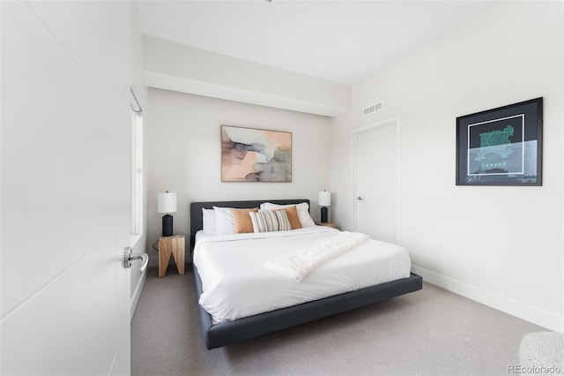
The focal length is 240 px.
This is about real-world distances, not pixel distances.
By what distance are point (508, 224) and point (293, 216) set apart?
2334 millimetres

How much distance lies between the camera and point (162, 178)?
3.51m

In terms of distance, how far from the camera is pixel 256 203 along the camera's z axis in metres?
3.94

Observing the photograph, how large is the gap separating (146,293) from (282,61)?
3.30 meters

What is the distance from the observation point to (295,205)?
12.8 feet

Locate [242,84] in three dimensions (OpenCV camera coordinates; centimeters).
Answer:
(-53, -141, 332)

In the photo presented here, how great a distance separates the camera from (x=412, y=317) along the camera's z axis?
7.02 ft

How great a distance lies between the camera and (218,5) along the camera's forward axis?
93.5 inches

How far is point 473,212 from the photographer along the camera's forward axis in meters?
2.52

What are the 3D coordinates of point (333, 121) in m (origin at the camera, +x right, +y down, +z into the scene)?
(0.98, -1.26, 4.61)

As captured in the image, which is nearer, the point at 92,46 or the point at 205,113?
the point at 92,46

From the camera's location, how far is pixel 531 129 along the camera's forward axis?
211 cm

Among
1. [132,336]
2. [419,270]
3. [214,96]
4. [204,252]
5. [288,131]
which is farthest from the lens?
[288,131]

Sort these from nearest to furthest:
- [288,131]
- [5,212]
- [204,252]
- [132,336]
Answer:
[5,212] → [132,336] → [204,252] → [288,131]

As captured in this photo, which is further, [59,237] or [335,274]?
[335,274]

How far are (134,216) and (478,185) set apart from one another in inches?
145

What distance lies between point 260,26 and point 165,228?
8.87ft

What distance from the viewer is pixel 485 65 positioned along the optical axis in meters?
2.43

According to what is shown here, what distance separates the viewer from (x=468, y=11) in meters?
2.42

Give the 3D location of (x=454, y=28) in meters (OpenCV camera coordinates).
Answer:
(1.89, -1.74, 2.67)

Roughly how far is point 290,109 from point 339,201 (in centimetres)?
185

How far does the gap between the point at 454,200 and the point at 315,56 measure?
245 cm

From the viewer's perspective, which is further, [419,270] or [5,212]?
[419,270]
